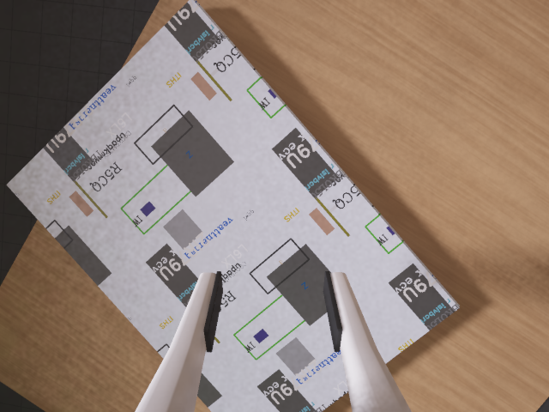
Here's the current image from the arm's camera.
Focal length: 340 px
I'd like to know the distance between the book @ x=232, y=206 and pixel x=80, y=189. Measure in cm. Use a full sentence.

Measured point to point, the book @ x=232, y=206 and pixel x=80, y=189 are 7.9 centimetres apart.

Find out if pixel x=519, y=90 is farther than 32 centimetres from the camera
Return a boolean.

False

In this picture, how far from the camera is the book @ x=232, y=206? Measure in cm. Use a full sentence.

The camera depth at the book @ x=232, y=206 is 16.8 centimetres.

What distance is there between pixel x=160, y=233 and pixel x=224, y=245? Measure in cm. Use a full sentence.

The vector from pixel x=160, y=233 to pixel x=224, y=245 has a length of 3.3 centimetres.

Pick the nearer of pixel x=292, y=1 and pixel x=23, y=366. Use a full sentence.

Between pixel x=292, y=1 and pixel x=23, y=366, the lens is nearest to pixel x=292, y=1.

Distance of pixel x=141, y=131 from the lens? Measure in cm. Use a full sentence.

The camera sees pixel x=141, y=131 at a depth of 16.7 centimetres.

